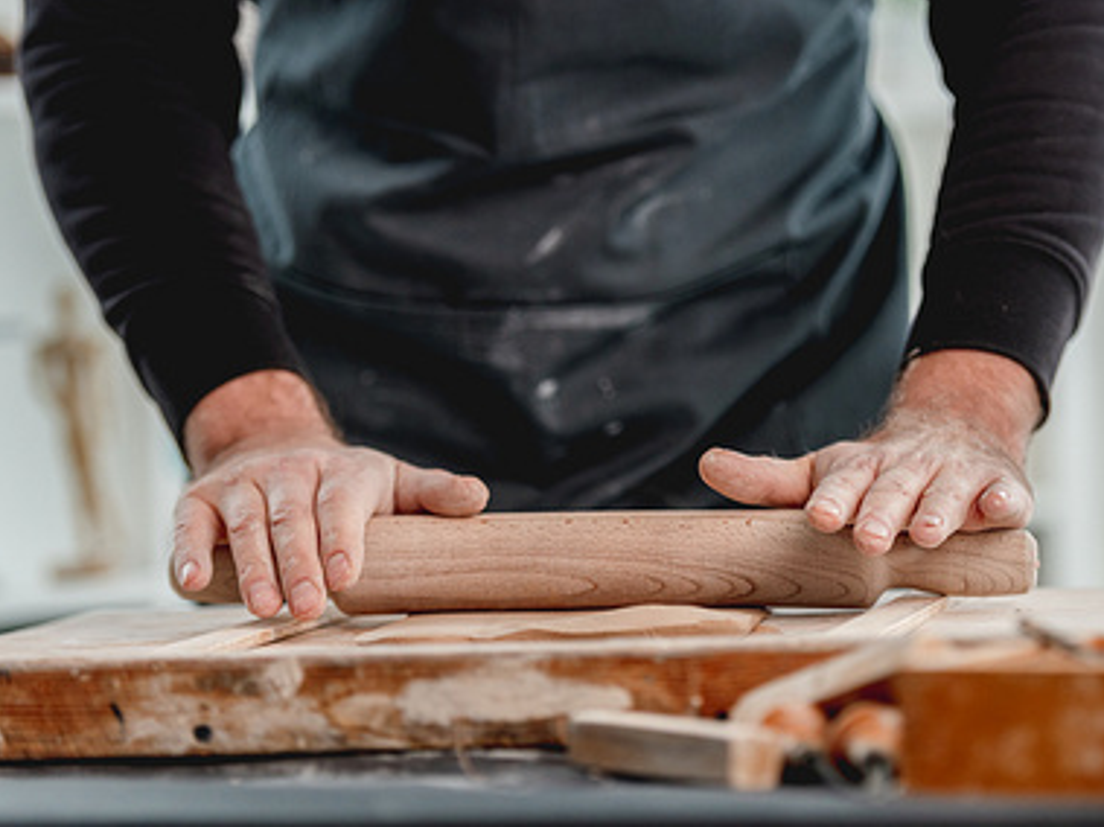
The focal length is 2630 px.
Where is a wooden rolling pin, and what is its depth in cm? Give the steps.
Position in the image: (653, 563)
Endpoints: (182, 592), (1032, 563)
Span in the image = √((1032 − 182)² + (592 − 563)²) = 850 px
Physical span ≈ 41.0 cm
Distance from the camera = focal length × physical span / span in the image = 2630 × 41.0 / 850 = 126.9 cm
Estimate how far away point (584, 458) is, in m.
1.500
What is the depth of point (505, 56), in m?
1.503
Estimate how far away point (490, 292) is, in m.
1.504
